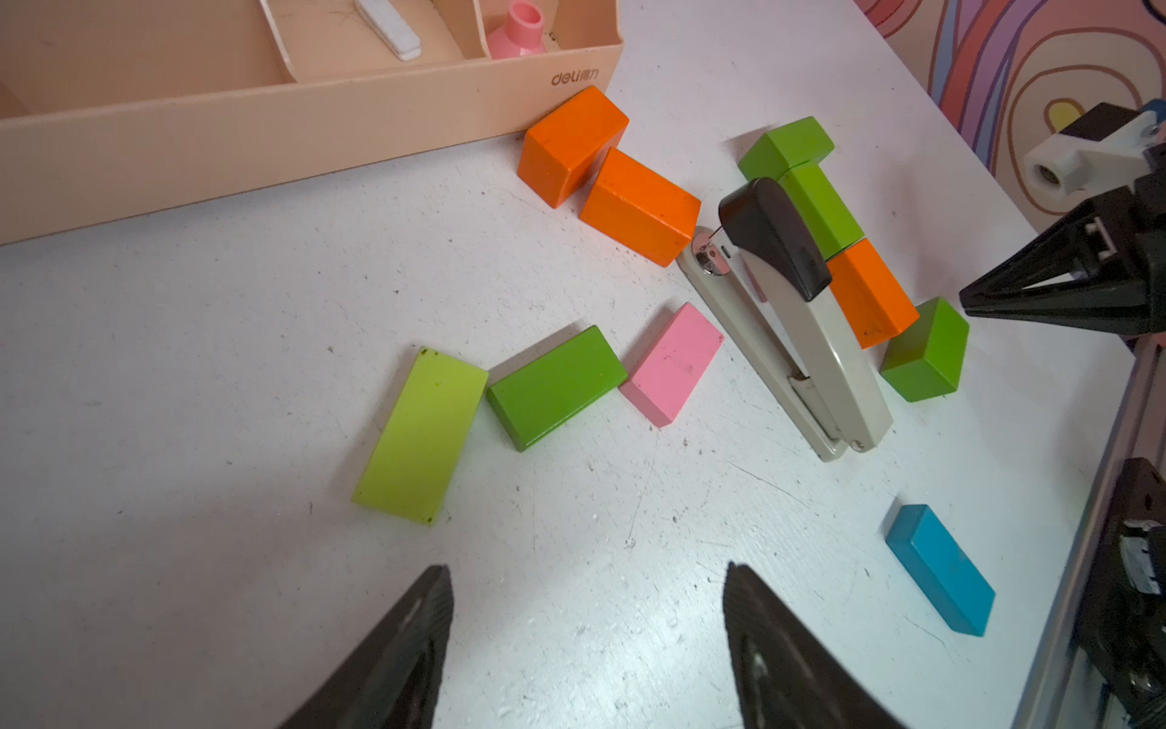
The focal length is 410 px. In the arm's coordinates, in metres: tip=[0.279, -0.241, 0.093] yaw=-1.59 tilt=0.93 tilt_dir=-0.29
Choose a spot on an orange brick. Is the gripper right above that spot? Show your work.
Orange brick: at (568, 143)
Where the gripper would land: (518, 572)
Gap right in the picture ~ 0.006 m
Gap up in the picture ~ 0.187 m
Picture right, in the arm's axes = (cos(yaw), sin(yaw)) = (cos(-1.59), sin(-1.59)) = (-0.019, -1.000)
Picture up, in the arm's axes = (-sin(yaw), cos(yaw)) = (1.000, -0.019)
Move = gap right * picture right + gap up * picture up = 0.006 * (-0.019, -1.000) + 0.187 * (1.000, -0.019) = (0.187, -0.010) m
Goal = tip + move = (0.279, -0.241) + (0.187, -0.010) = (0.466, -0.251) m
Length of the move = sqrt(0.187**2 + (-0.010)**2) = 0.187 m
Lined up (within 0.02 m)? 0.187 >= 0.02, so no
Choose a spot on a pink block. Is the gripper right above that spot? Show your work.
Pink block: at (658, 388)
Where the gripper would land: (518, 572)
Gap right in the picture ~ 0.060 m
Gap up in the picture ~ 0.075 m
Picture right, in the arm's axes = (cos(yaw), sin(yaw)) = (cos(-1.59), sin(-1.59)) = (-0.019, -1.000)
Picture up, in the arm's axes = (-sin(yaw), cos(yaw)) = (1.000, -0.019)
Move = gap right * picture right + gap up * picture up = 0.060 * (-0.019, -1.000) + 0.075 * (1.000, -0.019) = (0.074, -0.061) m
Goal = tip + move = (0.279, -0.241) + (0.074, -0.061) = (0.353, -0.302) m
Length of the move = sqrt(0.074**2 + (-0.061)**2) = 0.096 m
Lined up (within 0.02 m)? 0.096 >= 0.02, so no
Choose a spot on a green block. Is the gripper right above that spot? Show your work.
Green block: at (536, 398)
Where the gripper would land: (518, 572)
Gap right in the picture ~ 0.000 m
Gap up in the picture ~ 0.064 m
Picture right, in the arm's axes = (cos(yaw), sin(yaw)) = (cos(-1.59), sin(-1.59)) = (-0.019, -1.000)
Picture up, in the arm's axes = (-sin(yaw), cos(yaw)) = (1.000, -0.019)
Move = gap right * picture right + gap up * picture up = 0.000 * (-0.019, -1.000) + 0.064 * (1.000, -0.019) = (0.064, -0.001) m
Goal = tip + move = (0.279, -0.241) + (0.064, -0.001) = (0.343, -0.242) m
Length of the move = sqrt(0.064**2 + (-0.001)**2) = 0.064 m
Lined up (within 0.02 m)? 0.064 >= 0.02, so no
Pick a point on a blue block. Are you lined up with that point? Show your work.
Blue block: at (920, 542)
Where the gripper would land: (518, 572)
Gap right in the picture ~ 0.217 m
Gap up in the picture ~ 0.011 m
Picture right, in the arm's axes = (cos(yaw), sin(yaw)) = (cos(-1.59), sin(-1.59)) = (-0.019, -1.000)
Picture up, in the arm's axes = (-sin(yaw), cos(yaw)) = (1.000, -0.019)
Move = gap right * picture right + gap up * picture up = 0.217 * (-0.019, -1.000) + 0.011 * (1.000, -0.019) = (0.007, -0.217) m
Goal = tip + move = (0.279, -0.241) + (0.007, -0.217) = (0.286, -0.458) m
Length of the move = sqrt(0.007**2 + (-0.217)**2) = 0.217 m
Lined up (within 0.02 m)? 0.217 >= 0.02, so no
